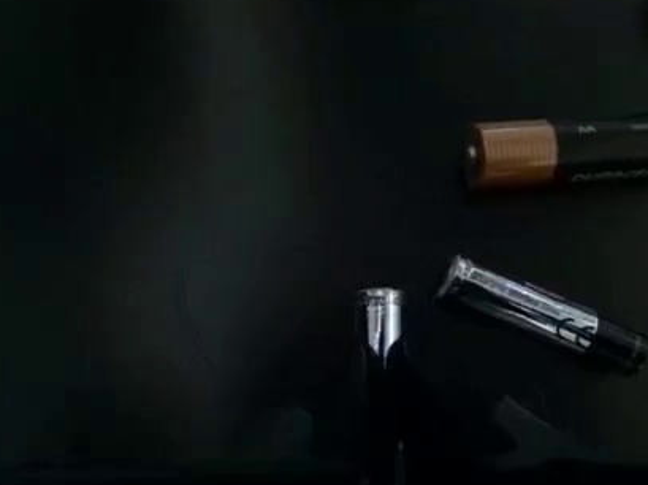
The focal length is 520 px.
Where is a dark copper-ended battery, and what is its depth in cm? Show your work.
Location: (528, 152)
Endpoints: (581, 123), (584, 182)
Size in the image = √((584 - 581)² + (182 - 123)²) = 59 px
Real size ≈ 1.1 cm
Distance = focal length × real size / size in the image = 520 × 1.1 / 59 = 9.7 cm
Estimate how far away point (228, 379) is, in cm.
9.3
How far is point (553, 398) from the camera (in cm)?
9.0
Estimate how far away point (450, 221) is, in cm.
9.9
